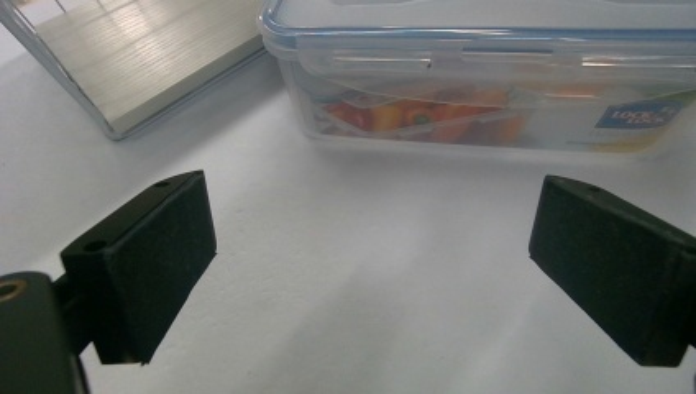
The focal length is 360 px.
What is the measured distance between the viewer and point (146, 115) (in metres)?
0.208

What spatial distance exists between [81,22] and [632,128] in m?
0.357

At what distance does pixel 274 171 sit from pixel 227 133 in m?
0.043

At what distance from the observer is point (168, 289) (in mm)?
78

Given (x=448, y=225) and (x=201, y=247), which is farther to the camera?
(x=448, y=225)

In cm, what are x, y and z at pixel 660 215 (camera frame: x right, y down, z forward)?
(13.7, 0.8, 15.5)

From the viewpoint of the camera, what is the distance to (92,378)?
136 mm

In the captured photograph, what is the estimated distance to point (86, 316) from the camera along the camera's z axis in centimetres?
6.4

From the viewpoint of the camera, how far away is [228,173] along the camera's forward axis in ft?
0.620

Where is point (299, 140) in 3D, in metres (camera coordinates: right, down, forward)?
(-0.027, -0.031, 0.197)

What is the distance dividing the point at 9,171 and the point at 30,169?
1.2 centimetres

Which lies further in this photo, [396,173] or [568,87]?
[396,173]

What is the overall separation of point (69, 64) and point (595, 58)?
296 mm

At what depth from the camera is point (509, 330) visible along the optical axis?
0.135m

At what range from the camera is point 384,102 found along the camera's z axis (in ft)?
0.545

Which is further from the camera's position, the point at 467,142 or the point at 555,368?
the point at 467,142

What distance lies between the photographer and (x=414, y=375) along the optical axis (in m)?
0.129
